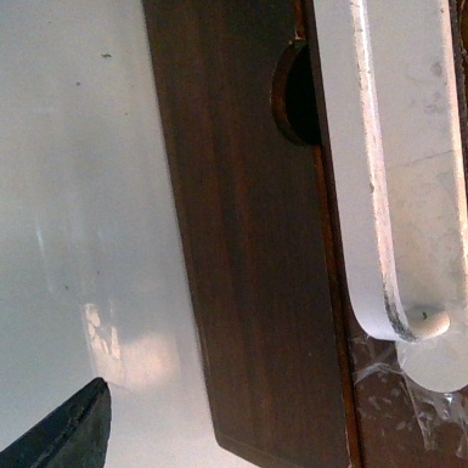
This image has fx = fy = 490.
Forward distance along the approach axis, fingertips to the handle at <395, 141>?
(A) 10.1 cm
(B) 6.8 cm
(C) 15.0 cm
(B)
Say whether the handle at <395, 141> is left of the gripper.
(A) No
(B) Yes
(A)
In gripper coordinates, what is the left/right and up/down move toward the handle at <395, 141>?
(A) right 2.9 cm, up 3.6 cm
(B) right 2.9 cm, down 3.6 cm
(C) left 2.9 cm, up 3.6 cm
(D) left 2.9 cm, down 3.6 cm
(A)
